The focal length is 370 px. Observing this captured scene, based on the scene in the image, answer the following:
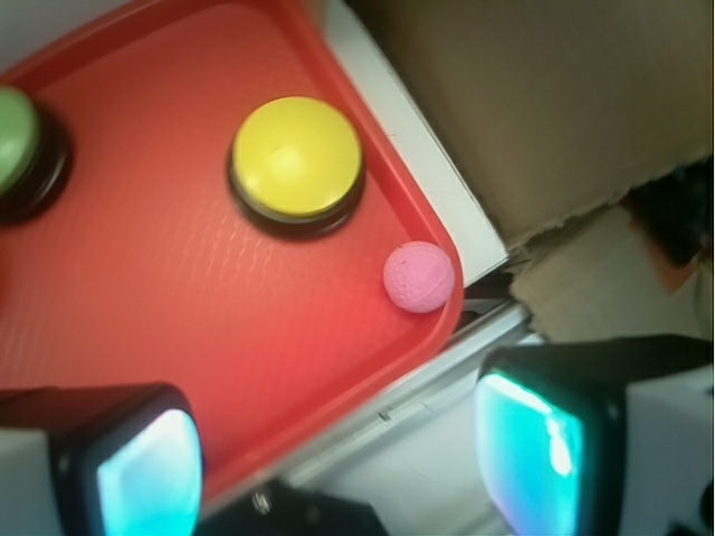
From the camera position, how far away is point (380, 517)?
218mm

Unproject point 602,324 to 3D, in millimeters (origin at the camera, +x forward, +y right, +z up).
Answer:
(230, 171, -33)

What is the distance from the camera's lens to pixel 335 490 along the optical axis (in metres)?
0.215

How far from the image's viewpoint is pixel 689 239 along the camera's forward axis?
0.250 m

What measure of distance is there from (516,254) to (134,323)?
250mm

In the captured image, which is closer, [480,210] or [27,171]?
[27,171]

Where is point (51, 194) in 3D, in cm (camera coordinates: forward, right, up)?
(22.0, -18.1, 5.0)

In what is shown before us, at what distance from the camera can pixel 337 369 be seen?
0.226 meters

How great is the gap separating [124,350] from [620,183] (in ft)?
0.955

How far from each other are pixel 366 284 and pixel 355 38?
0.179 meters

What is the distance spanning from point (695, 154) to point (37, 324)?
0.362 m

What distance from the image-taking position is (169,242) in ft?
0.735

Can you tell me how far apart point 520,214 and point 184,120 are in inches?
9.10

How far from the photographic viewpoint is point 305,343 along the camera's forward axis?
0.225m

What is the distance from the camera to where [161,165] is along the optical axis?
23.1 centimetres

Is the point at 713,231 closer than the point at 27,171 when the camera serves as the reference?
No

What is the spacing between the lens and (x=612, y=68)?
163 millimetres

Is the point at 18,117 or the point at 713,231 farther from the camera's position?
the point at 713,231

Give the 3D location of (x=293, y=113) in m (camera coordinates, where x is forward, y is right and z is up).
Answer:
(0.209, -0.027, 0.092)

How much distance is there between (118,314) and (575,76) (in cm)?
28.4

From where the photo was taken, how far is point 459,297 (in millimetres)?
225
